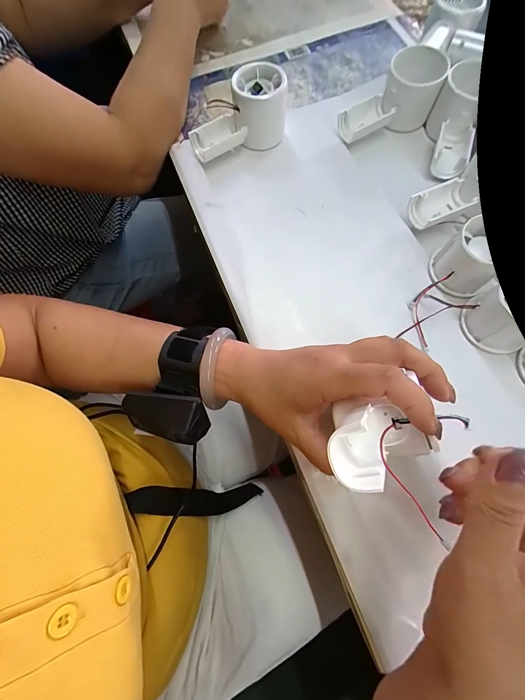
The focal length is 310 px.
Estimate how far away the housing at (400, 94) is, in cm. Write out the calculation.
Endpoints: (437, 49), (347, 145)
Physical size ≈ 14.8 cm
Size in the image = √((437 - 347)² + (145 - 49)²) = 132 px
Depth = focal length × physical size / size in the image = 310 × 14.8 / 132 = 34.8 cm
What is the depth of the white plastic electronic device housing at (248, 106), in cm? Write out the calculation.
Endpoints: (255, 61), (255, 150)
Physical size ≈ 9.8 cm
Size in the image = 150 - 61 = 89 px
Depth = focal length × physical size / size in the image = 310 × 9.8 / 89 = 34.1 cm
